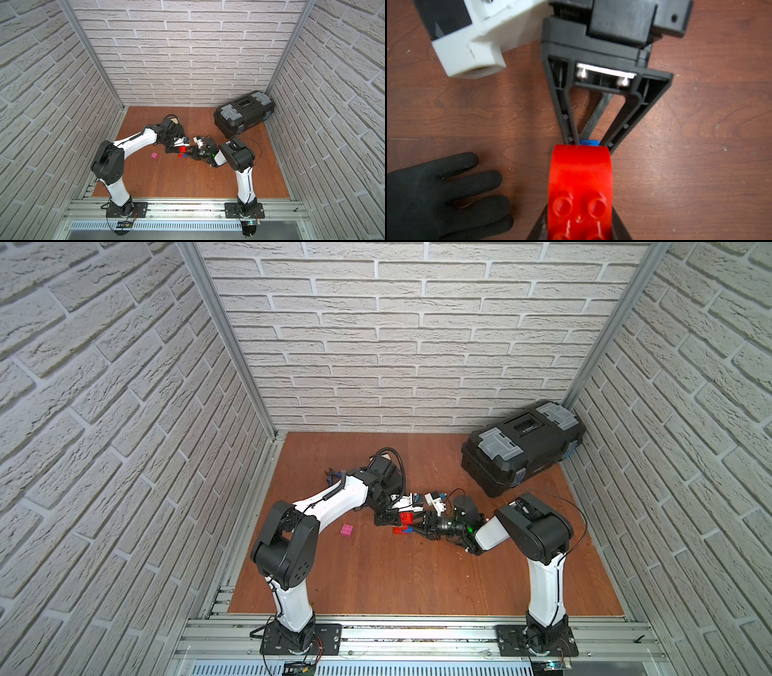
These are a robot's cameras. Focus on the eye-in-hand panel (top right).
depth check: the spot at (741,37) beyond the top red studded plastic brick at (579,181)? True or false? true
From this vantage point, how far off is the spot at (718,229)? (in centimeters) 15.5cm or so.
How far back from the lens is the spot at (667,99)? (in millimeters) Somewhere near 164mm.
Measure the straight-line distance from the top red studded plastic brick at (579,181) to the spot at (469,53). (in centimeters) Somewhere around 10.3cm.
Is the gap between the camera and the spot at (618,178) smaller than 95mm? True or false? false
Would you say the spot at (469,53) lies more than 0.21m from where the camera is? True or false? false
